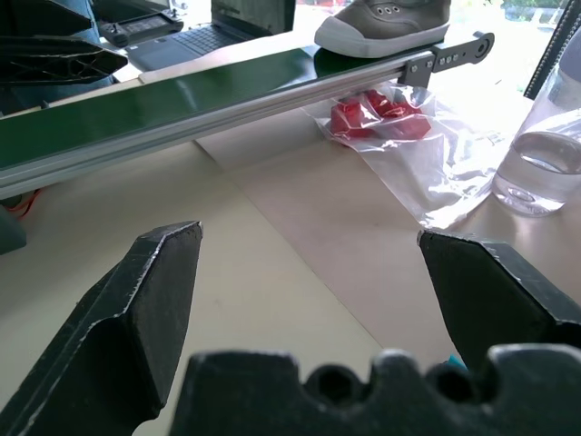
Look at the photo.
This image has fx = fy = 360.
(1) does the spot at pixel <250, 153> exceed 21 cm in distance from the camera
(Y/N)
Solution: Y
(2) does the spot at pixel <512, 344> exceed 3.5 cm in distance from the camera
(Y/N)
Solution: Y
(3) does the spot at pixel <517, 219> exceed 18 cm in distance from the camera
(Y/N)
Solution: Y
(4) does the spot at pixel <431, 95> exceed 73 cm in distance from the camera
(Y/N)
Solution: N
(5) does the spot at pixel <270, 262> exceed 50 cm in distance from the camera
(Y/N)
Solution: N
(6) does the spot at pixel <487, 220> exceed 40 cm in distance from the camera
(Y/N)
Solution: N
